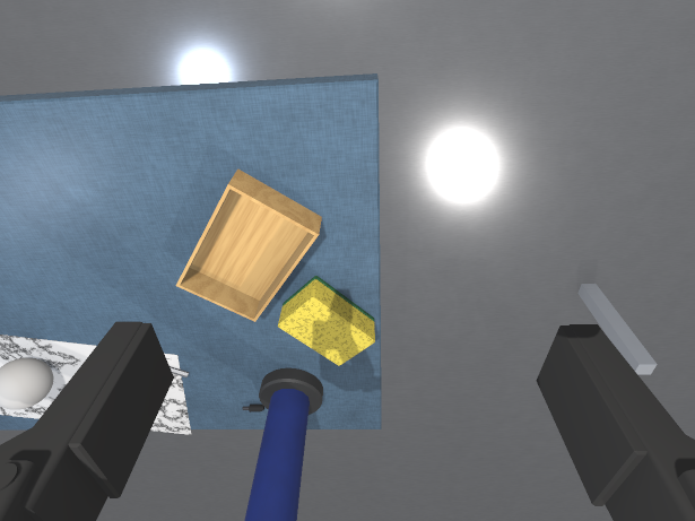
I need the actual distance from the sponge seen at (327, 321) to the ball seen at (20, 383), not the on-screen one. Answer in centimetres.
41.0 centimeters

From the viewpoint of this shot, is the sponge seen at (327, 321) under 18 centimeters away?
no

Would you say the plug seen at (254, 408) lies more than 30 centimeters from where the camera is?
yes

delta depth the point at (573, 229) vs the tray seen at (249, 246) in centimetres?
81.4 centimeters

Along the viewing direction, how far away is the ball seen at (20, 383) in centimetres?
49.7 centimeters

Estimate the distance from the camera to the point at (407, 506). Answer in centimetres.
242.3 centimeters

